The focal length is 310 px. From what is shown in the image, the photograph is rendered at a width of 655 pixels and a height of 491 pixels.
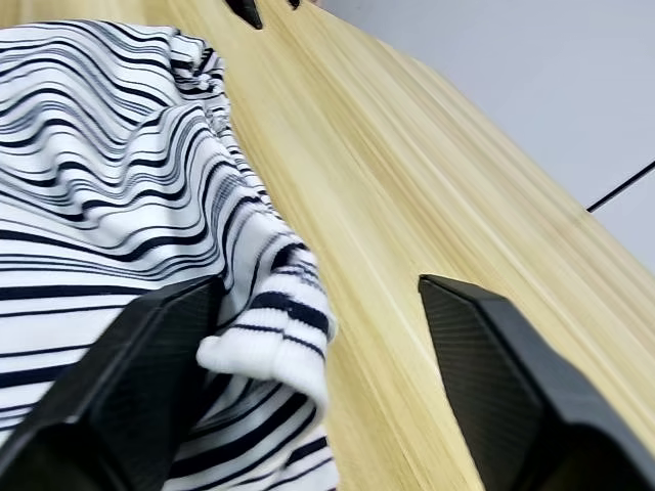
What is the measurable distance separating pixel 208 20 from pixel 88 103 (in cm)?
26.8

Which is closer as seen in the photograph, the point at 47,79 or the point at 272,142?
the point at 47,79

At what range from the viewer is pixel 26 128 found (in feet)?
0.42

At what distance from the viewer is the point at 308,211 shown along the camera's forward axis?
21.4cm

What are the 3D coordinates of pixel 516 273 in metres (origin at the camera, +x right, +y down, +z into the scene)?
(0.186, 0.011, 0.305)

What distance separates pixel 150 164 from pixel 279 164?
10.6 centimetres

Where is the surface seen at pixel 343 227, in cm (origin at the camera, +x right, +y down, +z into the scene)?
(1.2, -2.5, 22.0)

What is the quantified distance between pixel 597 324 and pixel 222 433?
387 millimetres

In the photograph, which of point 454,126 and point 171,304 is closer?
point 171,304

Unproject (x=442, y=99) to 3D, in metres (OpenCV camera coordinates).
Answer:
(0.251, -0.352, 0.672)

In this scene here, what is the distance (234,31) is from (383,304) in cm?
36.7

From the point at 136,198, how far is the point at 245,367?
3.97 inches

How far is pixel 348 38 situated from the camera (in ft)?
2.01

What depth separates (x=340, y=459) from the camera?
0.379ft

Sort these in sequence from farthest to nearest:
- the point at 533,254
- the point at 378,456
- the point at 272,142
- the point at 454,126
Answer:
1. the point at 454,126
2. the point at 533,254
3. the point at 272,142
4. the point at 378,456

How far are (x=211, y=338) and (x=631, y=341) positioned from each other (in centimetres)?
45.3

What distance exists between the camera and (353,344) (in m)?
0.16

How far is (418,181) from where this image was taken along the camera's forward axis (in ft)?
1.12

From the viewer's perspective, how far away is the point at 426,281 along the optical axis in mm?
92

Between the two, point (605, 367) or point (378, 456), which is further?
point (605, 367)

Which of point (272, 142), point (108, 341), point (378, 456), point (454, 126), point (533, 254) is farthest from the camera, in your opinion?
point (454, 126)

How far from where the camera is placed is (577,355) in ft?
0.85

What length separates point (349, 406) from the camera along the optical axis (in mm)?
136
